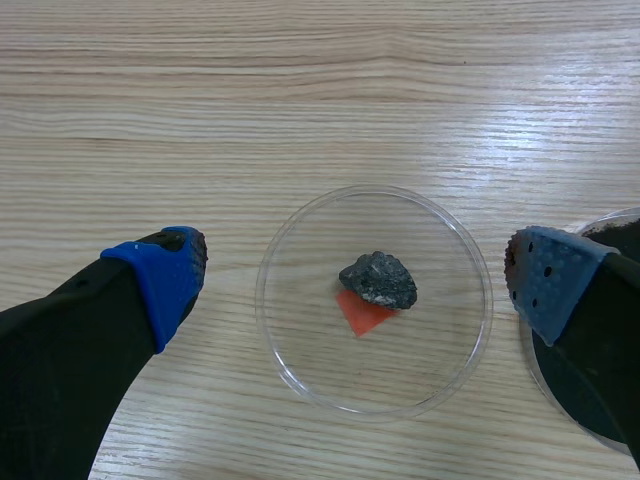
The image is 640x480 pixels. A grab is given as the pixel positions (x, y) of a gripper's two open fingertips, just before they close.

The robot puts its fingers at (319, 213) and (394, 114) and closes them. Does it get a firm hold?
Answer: No

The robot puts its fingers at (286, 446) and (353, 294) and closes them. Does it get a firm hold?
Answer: No

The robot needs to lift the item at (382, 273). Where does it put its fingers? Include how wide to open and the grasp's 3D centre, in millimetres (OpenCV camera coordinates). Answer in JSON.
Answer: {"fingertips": [[356, 325], [408, 237]], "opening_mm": 42, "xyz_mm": [24, 14, 162]}

